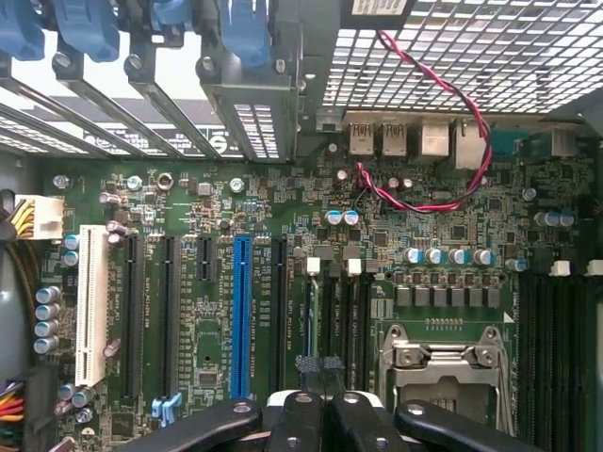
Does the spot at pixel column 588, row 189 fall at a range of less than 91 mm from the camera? no
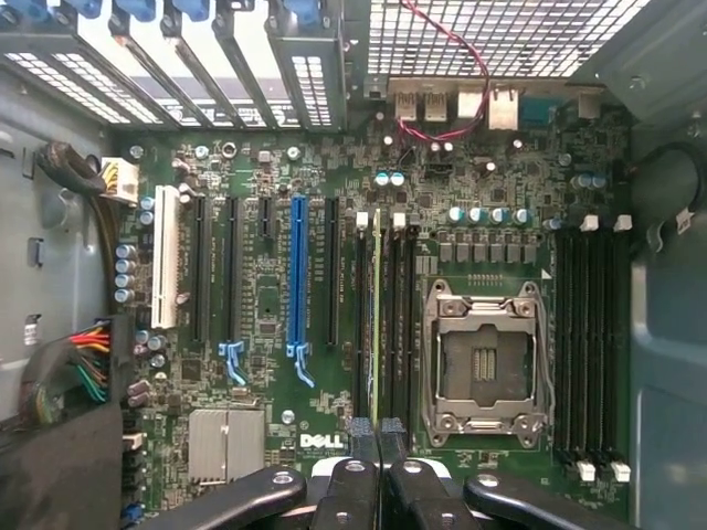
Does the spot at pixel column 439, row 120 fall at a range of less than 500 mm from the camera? yes
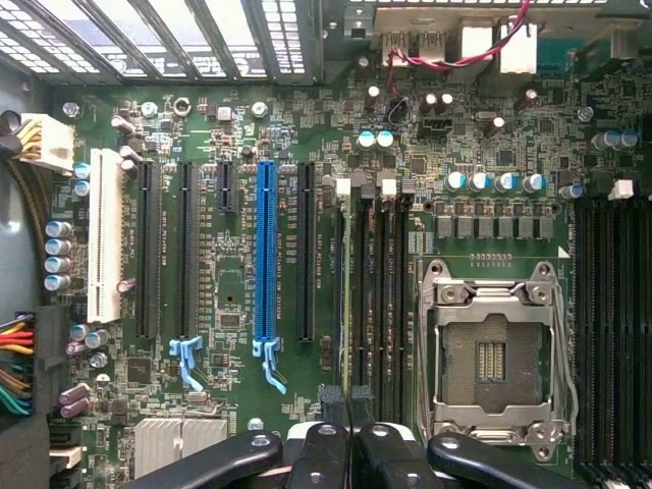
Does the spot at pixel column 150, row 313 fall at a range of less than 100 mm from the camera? no
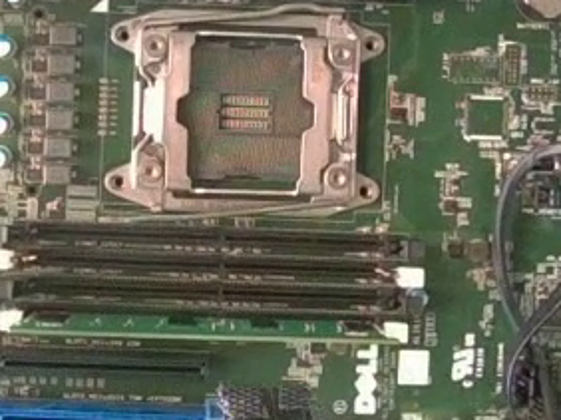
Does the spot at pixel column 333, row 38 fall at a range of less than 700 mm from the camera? yes
